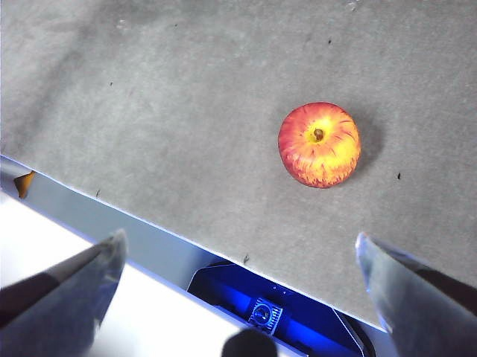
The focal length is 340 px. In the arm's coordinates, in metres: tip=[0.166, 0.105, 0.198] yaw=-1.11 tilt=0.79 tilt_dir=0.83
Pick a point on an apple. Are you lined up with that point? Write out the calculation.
Apple: pixel (318, 135)
Spot straight below the gripper: (316, 277)
Gap right in the picture ~ 0.019 m
Gap up in the picture ~ 0.109 m
Picture right, in the arm's axes = (cos(yaw), sin(yaw)) = (cos(-1.11), sin(-1.11)) = (0.445, -0.896)
Picture up, in the arm's axes = (-sin(yaw), cos(yaw)) = (0.896, 0.445)
Move = gap right * picture right + gap up * picture up = 0.019 * (0.445, -0.896) + 0.109 * (0.896, 0.445) = (0.106, 0.031) m
Goal = tip + move = (0.166, 0.105) + (0.106, 0.031) = (0.272, 0.136) m
Distance to move = sqrt(0.106**2 + 0.031**2) = 0.110 m
Lined up (within 0.02 m)? 0.110 >= 0.02, so no
